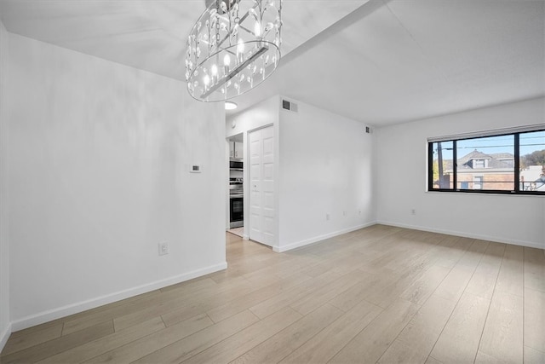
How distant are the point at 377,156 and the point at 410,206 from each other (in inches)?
57.4

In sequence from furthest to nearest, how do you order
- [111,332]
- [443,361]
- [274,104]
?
[274,104]
[111,332]
[443,361]

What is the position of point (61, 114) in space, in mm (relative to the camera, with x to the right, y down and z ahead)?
(-1851, -591, 1903)

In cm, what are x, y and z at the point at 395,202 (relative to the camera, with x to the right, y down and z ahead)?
(301, 50, 531)

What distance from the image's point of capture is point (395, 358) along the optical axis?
1415mm

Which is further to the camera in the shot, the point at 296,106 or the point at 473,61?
the point at 296,106

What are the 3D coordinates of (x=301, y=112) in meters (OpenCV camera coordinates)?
(0.50, -1.21, 3.80)

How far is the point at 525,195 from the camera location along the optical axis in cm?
371

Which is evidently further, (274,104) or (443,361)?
(274,104)

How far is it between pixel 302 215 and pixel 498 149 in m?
3.97

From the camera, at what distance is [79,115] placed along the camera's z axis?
1.98m

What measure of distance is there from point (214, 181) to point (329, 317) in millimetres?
1955

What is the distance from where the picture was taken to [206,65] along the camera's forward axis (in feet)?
7.27

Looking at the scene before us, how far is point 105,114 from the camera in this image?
6.86 ft

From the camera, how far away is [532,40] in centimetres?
208

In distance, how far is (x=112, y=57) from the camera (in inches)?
82.1

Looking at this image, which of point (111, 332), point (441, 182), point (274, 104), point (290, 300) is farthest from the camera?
point (441, 182)

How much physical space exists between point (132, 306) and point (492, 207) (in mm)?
5809

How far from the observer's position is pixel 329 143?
436 centimetres

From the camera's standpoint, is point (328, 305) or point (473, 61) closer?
point (328, 305)

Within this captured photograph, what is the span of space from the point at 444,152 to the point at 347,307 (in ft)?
14.7

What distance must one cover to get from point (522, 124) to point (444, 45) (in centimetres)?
301

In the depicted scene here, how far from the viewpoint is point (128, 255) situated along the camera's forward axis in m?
2.21
